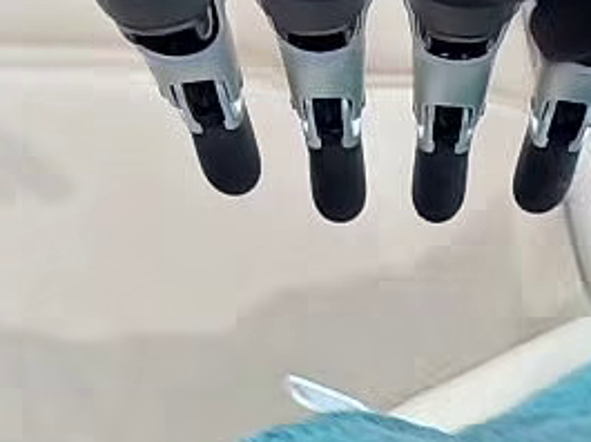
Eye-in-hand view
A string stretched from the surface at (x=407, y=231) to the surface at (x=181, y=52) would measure 10 inches.
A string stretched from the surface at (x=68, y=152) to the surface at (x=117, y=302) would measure 2 inches.
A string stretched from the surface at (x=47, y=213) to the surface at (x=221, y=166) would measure 5 inches.
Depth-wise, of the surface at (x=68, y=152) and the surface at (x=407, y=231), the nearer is the surface at (x=68, y=152).
